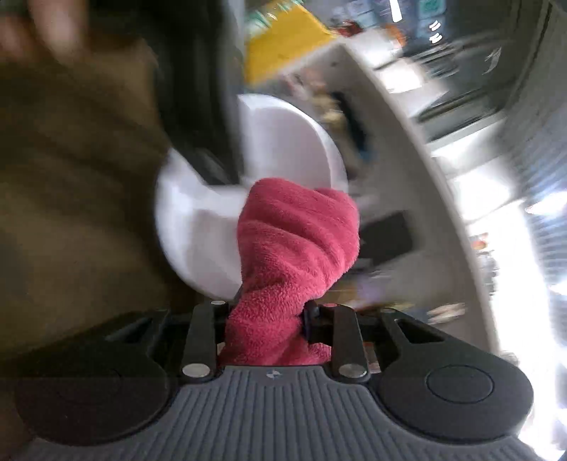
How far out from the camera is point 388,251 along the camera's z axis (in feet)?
1.287

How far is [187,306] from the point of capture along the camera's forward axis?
0.542 ft

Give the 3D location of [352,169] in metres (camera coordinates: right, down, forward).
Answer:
(0.158, -0.128, 0.506)

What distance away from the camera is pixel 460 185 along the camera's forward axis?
2281 mm

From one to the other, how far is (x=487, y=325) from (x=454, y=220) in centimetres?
18.3

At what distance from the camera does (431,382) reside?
46mm

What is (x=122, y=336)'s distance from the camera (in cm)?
6.9

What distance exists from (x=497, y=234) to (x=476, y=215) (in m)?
0.355

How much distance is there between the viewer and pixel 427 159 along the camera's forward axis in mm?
342

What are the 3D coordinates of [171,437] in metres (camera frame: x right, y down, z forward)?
(-0.019, 0.038, 0.035)

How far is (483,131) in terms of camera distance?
2154 mm

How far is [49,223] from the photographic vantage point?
0.102 meters

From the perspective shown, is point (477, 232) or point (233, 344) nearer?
point (233, 344)

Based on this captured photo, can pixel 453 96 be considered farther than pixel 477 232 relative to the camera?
No

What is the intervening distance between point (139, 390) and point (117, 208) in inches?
5.28

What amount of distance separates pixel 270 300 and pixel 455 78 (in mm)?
2357

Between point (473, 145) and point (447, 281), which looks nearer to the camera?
point (447, 281)
